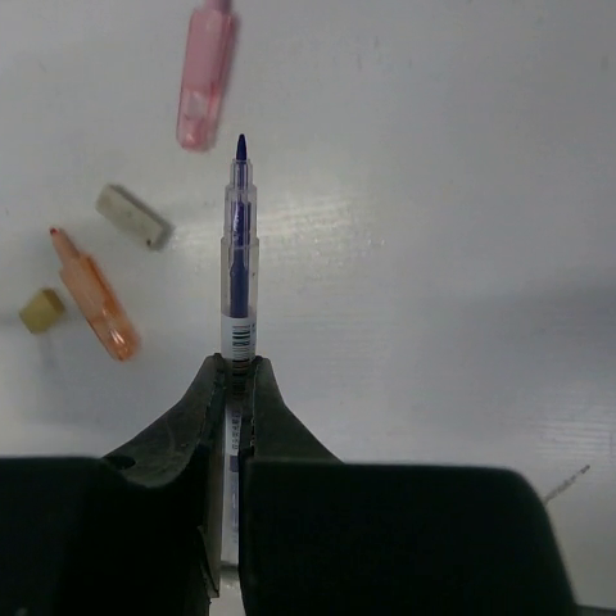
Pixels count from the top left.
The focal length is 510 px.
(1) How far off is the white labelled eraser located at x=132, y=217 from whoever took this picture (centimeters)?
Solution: Roughly 34.4 centimeters.
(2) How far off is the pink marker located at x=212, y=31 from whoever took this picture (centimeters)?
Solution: Roughly 30.5 centimeters.
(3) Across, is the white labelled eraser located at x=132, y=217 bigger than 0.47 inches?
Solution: Yes.
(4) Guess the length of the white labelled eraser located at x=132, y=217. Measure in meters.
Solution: Maybe 0.057 meters.
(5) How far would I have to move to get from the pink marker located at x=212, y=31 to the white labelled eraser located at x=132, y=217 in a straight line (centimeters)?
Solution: About 12.8 centimeters apart.
